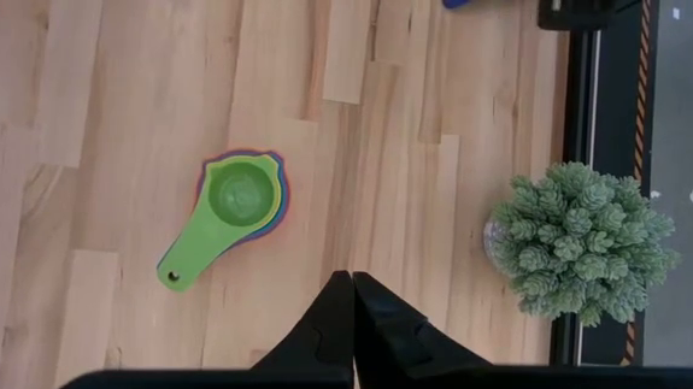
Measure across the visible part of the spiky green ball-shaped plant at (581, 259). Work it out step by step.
Physical span: about 12.7 cm
Opposite edges: (571, 311), (598, 174)
Span in the image = sqrt((598 - 571)^2 + (311 - 174)^2) = 140 px
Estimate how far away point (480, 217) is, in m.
0.443
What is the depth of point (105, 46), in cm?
38.9
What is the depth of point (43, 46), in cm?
38.0
